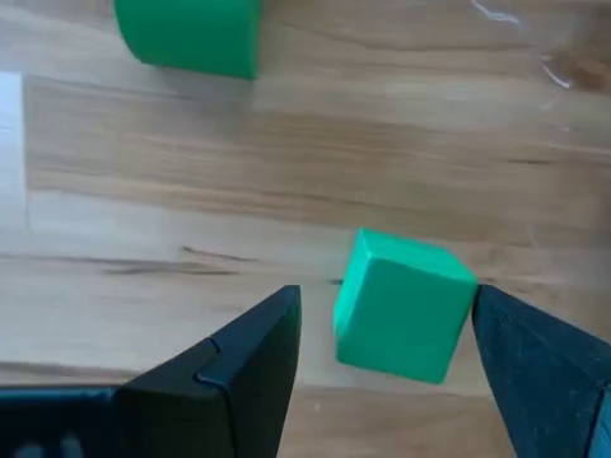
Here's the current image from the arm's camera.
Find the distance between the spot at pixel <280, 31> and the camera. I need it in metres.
0.118
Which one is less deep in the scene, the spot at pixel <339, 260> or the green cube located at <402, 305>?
green cube located at <402, 305>
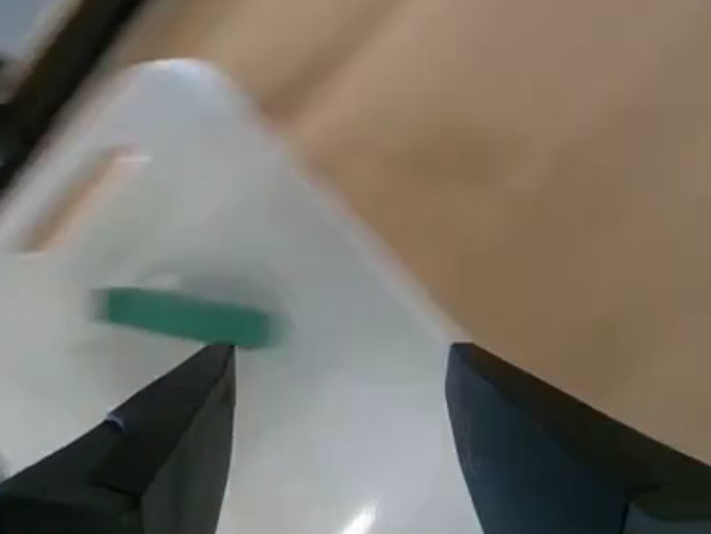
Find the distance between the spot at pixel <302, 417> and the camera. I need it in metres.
0.248
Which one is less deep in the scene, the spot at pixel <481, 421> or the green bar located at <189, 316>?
spot at pixel <481, 421>
